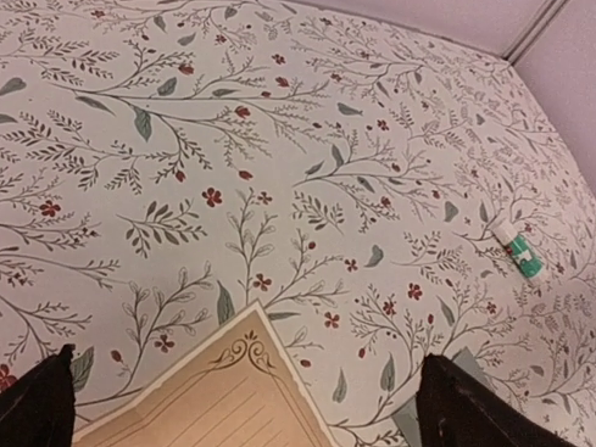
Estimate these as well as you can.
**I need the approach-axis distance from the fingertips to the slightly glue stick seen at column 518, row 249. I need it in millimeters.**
258 millimeters

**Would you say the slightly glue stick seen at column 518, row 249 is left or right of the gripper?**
right

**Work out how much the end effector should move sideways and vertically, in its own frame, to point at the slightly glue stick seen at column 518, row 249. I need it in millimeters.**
306 millimeters right / 159 millimeters down

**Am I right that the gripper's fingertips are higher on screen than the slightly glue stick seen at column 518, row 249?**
no

